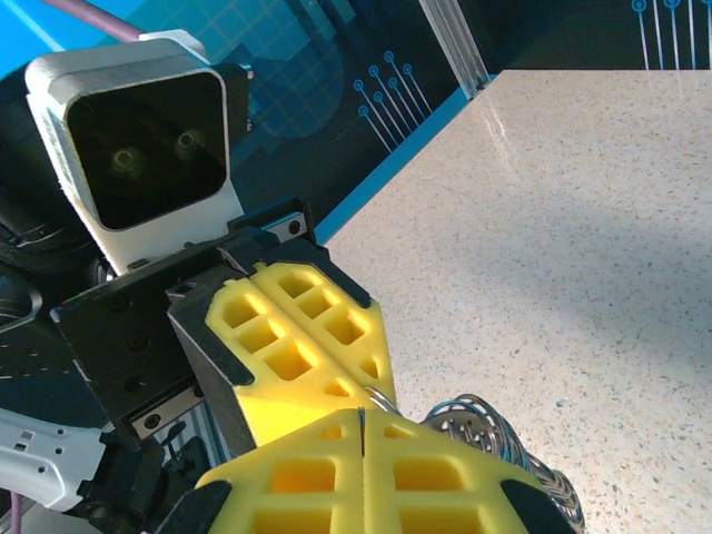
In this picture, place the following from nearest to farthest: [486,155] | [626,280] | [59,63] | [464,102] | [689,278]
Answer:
[59,63]
[689,278]
[626,280]
[486,155]
[464,102]

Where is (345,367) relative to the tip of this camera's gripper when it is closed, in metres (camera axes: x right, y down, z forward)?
(-0.005, -0.009, 0.023)

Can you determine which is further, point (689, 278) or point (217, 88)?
point (689, 278)

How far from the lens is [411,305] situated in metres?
0.529

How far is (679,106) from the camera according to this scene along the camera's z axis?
0.489 m

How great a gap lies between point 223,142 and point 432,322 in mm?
397

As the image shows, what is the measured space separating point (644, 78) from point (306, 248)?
23.73 inches

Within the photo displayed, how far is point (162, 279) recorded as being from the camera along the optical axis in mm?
139

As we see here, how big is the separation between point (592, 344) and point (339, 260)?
385 mm

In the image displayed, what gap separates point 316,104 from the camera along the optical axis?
0.721 m

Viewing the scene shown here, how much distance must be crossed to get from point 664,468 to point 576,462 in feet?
0.182

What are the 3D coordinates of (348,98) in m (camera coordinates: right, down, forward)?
(-0.015, -0.296, 0.743)

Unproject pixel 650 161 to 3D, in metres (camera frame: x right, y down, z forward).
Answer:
(0.315, -0.118, 0.464)

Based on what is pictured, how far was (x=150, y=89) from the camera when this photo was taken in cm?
10.7

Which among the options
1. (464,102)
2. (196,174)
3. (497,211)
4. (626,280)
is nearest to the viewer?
(196,174)

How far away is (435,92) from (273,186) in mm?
355

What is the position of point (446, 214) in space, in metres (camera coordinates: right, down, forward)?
(0.123, -0.079, 0.602)

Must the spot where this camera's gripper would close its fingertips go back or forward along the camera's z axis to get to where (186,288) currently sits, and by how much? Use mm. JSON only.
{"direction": "forward", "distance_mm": 45}

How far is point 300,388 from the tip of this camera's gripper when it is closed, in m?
0.024

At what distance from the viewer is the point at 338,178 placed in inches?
31.12

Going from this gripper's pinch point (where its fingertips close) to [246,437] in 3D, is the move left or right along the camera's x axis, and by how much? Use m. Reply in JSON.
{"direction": "left", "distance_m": 0.033}

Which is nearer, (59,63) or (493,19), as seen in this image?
(59,63)

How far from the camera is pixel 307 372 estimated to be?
114 mm

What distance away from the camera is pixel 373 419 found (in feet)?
0.274

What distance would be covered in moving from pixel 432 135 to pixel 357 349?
71.8cm

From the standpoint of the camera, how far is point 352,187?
80.9 cm
